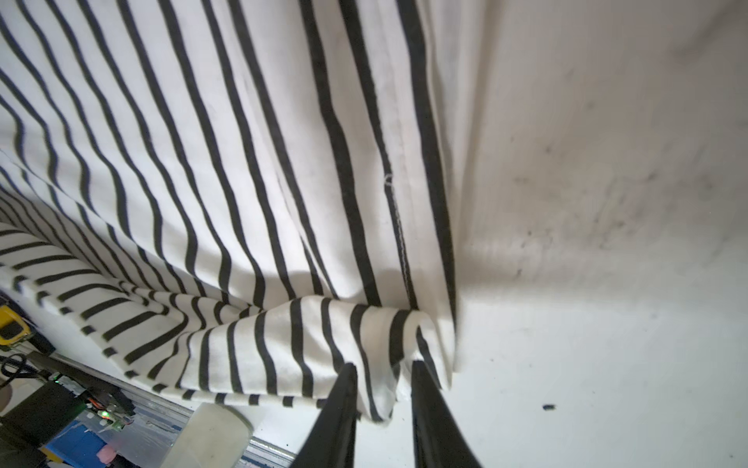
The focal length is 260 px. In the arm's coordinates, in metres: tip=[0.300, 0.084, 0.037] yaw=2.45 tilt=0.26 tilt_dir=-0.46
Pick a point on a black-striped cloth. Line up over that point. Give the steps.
Black-striped cloth: pixel (224, 215)
Where the gripper would land: (385, 357)
Gap right in the picture: about -0.084 m
Gap up in the picture: about 0.036 m
Picture right, in the arm's axes = (cos(yaw), sin(yaw)) = (cos(2.45), sin(2.45)) = (-0.770, 0.638)
Picture up, in the arm's axes = (-sin(yaw), cos(yaw)) = (-0.638, -0.770)
Move = gap right * picture right + gap up * picture up = -0.084 * (-0.770, 0.638) + 0.036 * (-0.638, -0.770) = (0.042, -0.081) m
New position = tip + move = (0.300, 0.084) + (0.042, -0.081) = (0.342, 0.003) m
Length of the move = sqrt(0.042^2 + (-0.081)^2) = 0.091 m
Already lined up (within 0.02 m)? 0.091 >= 0.02, so no
